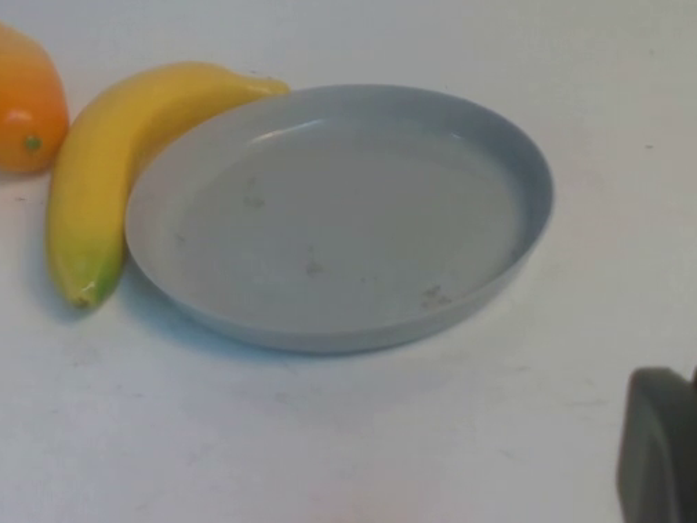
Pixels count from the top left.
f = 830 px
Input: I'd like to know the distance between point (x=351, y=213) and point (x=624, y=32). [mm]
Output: 245 mm
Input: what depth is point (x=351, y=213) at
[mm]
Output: 373 mm
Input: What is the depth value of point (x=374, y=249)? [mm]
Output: 353 mm
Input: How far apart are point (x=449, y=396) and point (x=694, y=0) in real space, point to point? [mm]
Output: 381 mm
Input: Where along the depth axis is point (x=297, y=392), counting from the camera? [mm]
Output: 296 mm
